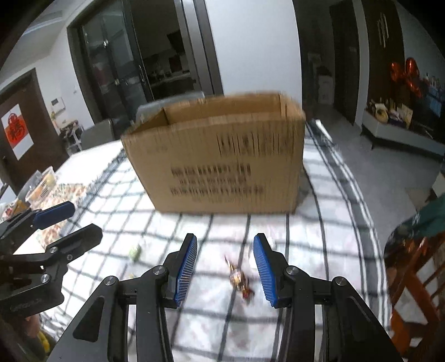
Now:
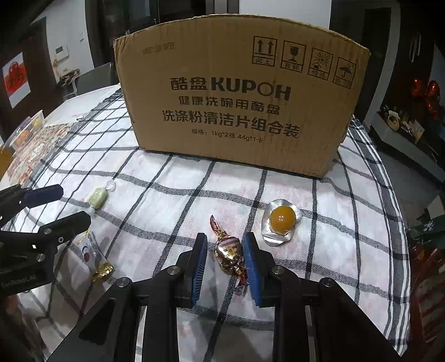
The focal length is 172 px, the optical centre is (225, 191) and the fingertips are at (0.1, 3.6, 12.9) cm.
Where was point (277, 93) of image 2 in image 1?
[242, 170]
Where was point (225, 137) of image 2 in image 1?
[216, 200]
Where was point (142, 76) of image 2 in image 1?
[150, 167]
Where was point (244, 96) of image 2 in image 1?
[221, 175]
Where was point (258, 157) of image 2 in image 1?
[241, 207]
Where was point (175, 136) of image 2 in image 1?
[181, 203]
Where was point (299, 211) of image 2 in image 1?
[274, 241]
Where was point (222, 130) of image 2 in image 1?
[212, 196]
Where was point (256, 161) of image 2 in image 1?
[241, 210]
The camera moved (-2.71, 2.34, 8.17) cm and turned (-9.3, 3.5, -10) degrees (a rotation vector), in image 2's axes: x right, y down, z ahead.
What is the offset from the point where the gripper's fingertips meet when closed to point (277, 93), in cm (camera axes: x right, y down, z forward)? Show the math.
Match in image 1: (242, 170)
Lens distortion: too large to triangulate
Estimated depth ~ 11.7 cm
Right of the camera ~ 4.3 cm
Down from the camera ~ -7.9 cm
Offset = (right, down, depth) - fingertips = (4.3, -7.9, 11.7) - (0.1, 3.6, 12.9) = (4.2, -11.5, -1.2) cm
Between the fingers? no
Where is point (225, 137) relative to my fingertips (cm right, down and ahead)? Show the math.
Match in image 1: (216, 200)
Lens distortion: too large to triangulate
Estimated depth ~ 16.6 cm
Right of the camera ~ 0.1 cm
Down from the camera ~ -5.4 cm
Offset = (right, down, depth) - fingertips = (0.1, -5.4, 16.6) - (0.1, 3.6, 12.9) = (0.0, -9.0, 3.7) cm
Between the fingers? no
